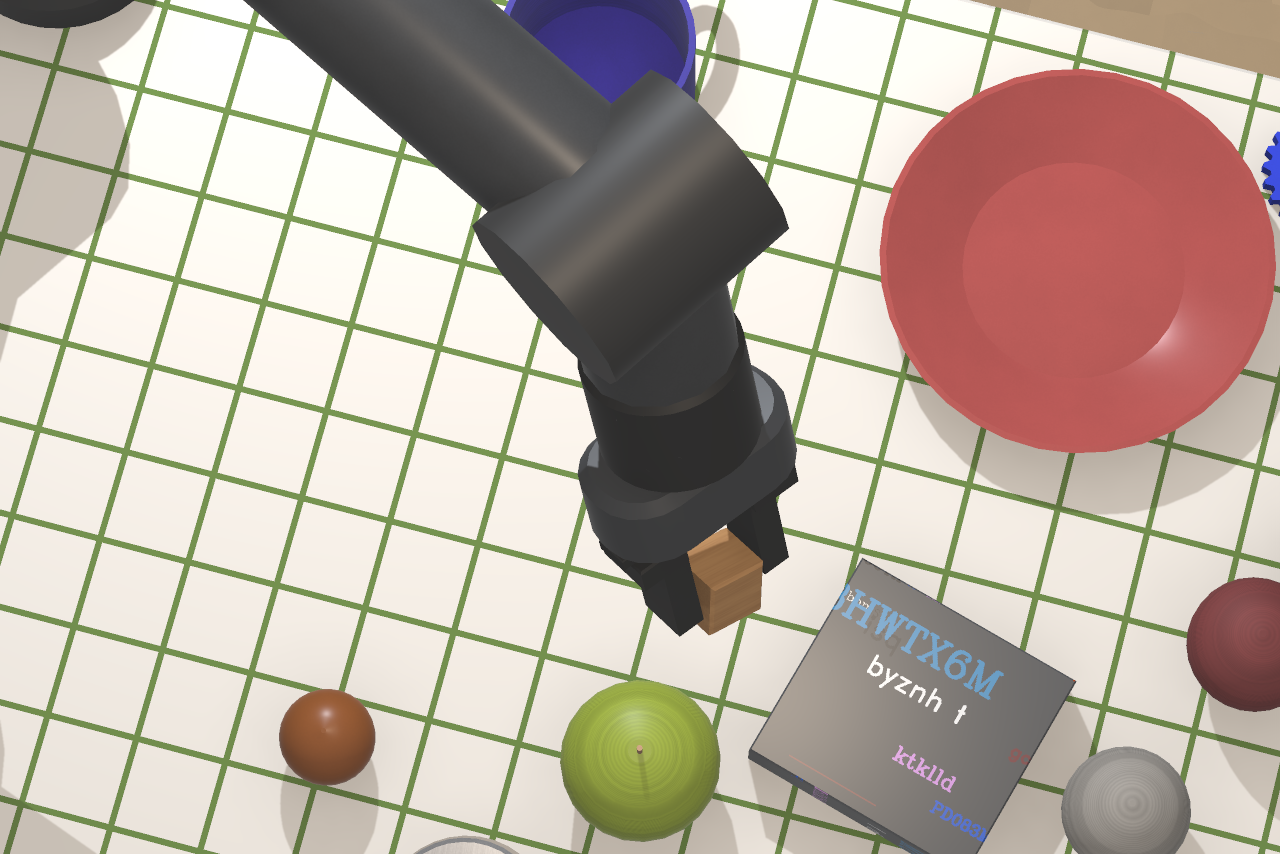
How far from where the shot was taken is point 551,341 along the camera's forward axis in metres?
1.98

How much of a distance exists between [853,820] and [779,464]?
24.2 cm

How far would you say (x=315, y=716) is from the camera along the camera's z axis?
190.3 centimetres

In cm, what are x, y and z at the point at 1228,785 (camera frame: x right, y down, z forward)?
(26.3, 16.0, 193.5)

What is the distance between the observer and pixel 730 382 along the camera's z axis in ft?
5.56

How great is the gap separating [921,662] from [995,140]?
24.8 centimetres

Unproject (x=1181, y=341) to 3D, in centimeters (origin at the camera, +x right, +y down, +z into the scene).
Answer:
(24.7, -3.9, 196.9)

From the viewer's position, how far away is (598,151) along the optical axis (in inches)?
63.98

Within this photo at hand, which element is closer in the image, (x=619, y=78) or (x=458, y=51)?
(x=458, y=51)

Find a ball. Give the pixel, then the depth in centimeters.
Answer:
(1238, 644), 189.0 centimeters

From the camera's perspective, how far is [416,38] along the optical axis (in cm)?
162.7

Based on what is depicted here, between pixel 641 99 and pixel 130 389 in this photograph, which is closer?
pixel 641 99

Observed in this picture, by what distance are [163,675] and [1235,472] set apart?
0.49 meters

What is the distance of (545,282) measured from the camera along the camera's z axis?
1.61m

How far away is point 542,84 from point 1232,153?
45.7 centimetres

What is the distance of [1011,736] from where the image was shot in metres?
1.91

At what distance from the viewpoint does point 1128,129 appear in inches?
78.12

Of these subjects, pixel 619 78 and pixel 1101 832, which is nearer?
pixel 1101 832
